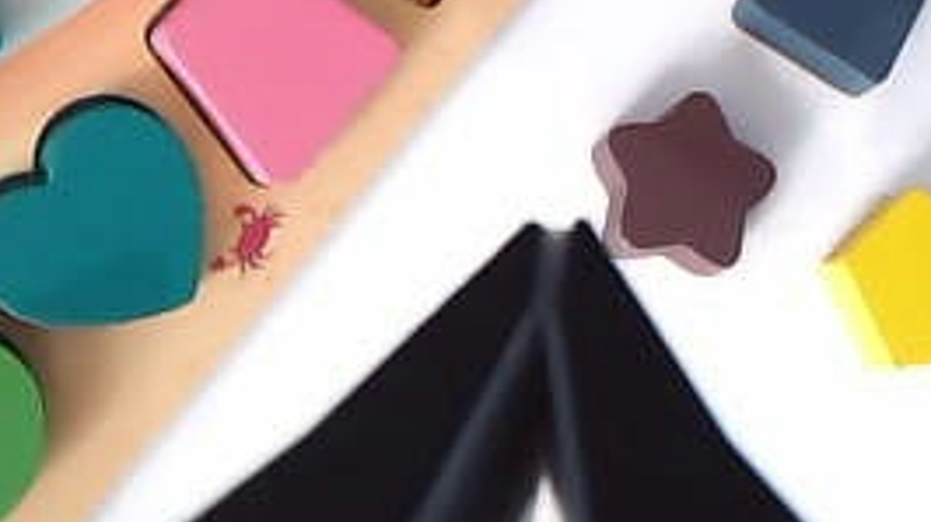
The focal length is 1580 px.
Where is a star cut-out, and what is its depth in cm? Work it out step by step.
Location: (684, 183)
Opposite edges: (652, 121), (720, 271)
Apparent span = √((720 - 652)² + (271 - 121)²) = 165 px
Actual span ≈ 3.0 cm
Distance from the camera = focal length × actual span / apparent span = 1580 × 3.0 / 165 = 28.7 cm
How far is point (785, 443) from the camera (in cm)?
30.0
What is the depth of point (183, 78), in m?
0.259
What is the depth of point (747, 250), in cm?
30.6
